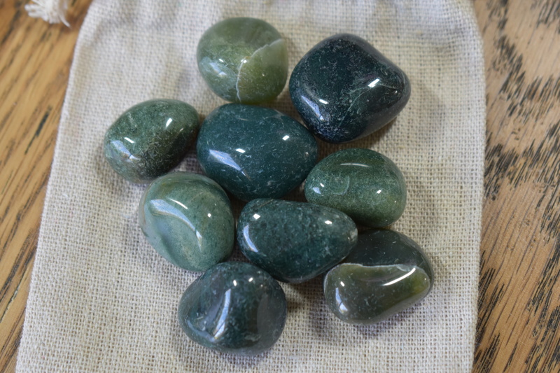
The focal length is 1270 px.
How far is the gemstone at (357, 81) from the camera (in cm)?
30.6
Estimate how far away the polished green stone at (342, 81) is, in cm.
30.6
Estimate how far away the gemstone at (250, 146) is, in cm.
30.1
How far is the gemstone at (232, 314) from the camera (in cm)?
28.7
